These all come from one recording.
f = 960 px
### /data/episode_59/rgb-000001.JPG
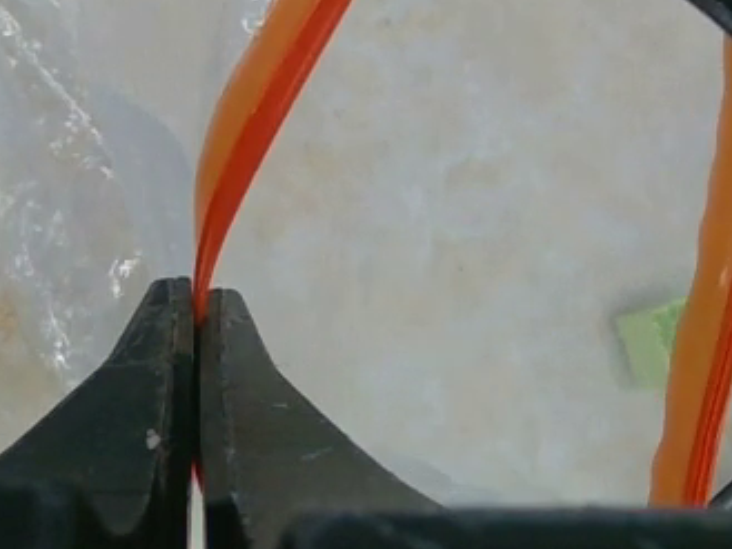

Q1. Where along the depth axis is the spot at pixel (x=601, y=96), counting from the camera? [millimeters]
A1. About 468 mm from the camera.

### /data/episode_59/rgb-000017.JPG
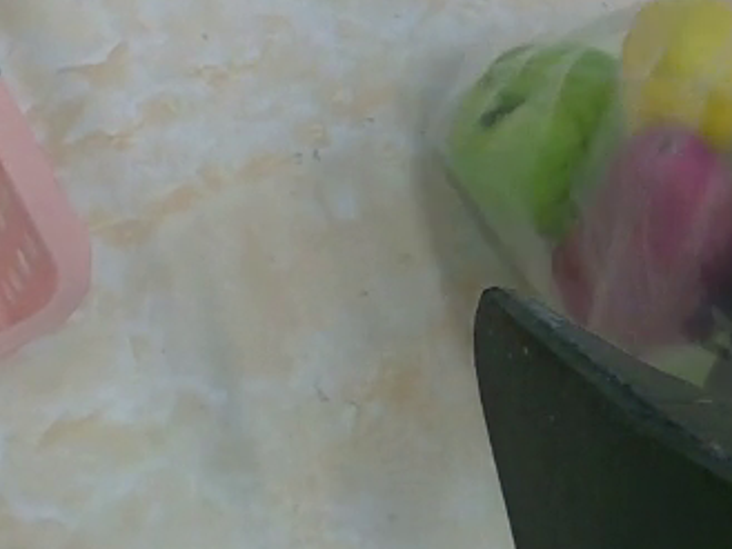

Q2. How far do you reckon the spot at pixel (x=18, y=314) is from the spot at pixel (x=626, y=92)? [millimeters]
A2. Somewhere around 188 mm.

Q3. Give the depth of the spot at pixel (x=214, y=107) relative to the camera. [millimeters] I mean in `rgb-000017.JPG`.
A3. Approximately 348 mm.

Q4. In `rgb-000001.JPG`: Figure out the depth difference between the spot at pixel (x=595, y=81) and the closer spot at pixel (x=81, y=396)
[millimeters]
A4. Something like 372 mm.

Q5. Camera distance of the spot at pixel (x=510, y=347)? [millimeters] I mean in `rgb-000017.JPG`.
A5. Estimated at 139 mm.

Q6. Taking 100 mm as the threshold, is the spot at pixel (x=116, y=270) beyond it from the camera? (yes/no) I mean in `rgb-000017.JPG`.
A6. Yes

